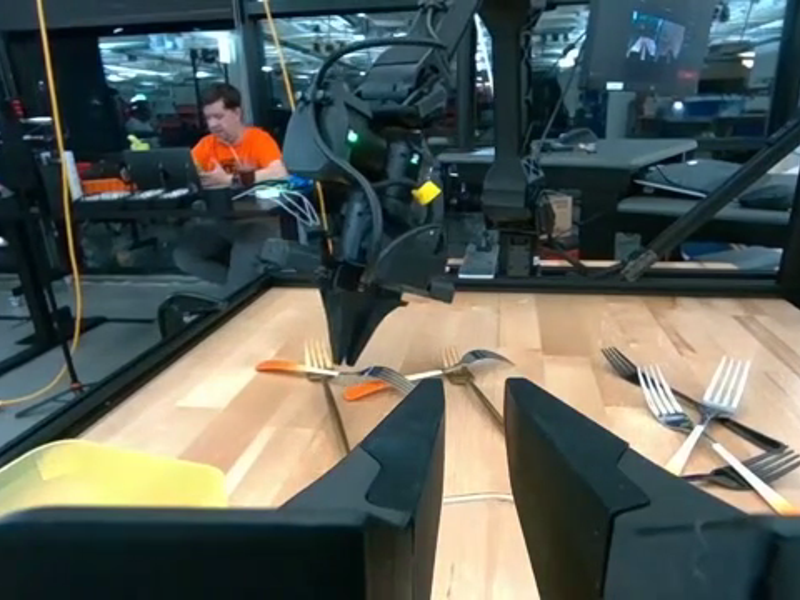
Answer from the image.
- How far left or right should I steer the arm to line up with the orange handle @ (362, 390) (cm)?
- left 6.5 cm
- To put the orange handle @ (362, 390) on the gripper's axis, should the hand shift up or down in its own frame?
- down
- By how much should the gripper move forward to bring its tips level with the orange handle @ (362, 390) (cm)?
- 34.0 cm
